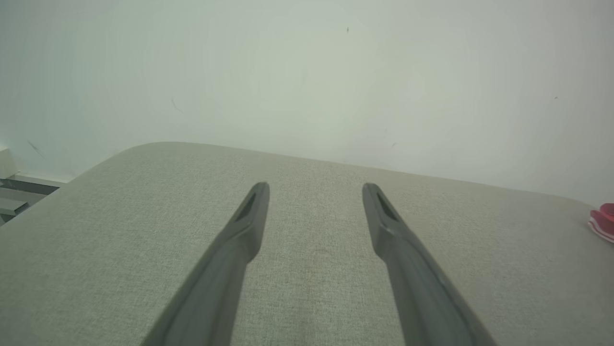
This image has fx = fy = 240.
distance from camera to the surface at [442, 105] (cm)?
I'd estimate 58.3 centimetres.
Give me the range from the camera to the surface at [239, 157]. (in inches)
Close to 16.5 inches.
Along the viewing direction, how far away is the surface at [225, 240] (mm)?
75 millimetres or so.
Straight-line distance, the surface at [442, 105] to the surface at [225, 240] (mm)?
The distance is about 664 millimetres.
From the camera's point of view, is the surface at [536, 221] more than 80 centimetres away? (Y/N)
N.
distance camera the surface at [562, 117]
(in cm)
Close to 58.9 centimetres.
